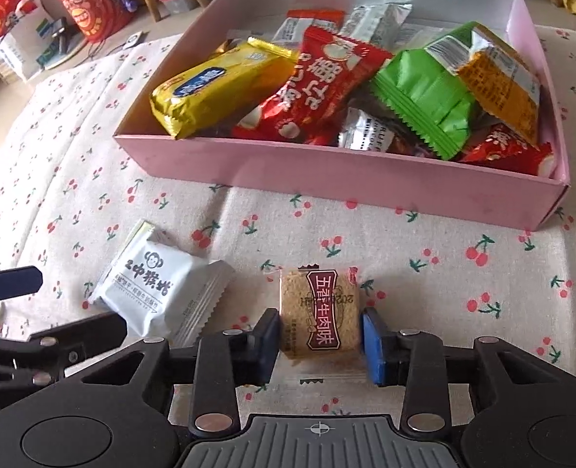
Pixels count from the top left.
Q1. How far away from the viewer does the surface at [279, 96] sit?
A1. Roughly 17.5cm.

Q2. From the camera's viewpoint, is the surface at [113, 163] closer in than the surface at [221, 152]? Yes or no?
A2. No.

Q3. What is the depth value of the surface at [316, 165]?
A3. Roughly 17.0cm.

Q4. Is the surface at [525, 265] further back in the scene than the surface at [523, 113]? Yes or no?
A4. Yes.

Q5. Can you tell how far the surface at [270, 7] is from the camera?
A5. Roughly 28.7cm.

